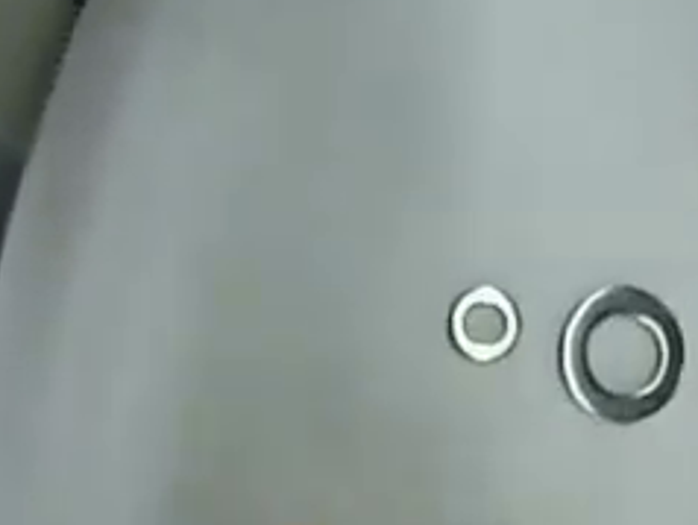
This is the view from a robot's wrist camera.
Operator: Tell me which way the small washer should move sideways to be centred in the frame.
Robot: left
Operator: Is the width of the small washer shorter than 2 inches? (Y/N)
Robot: Y
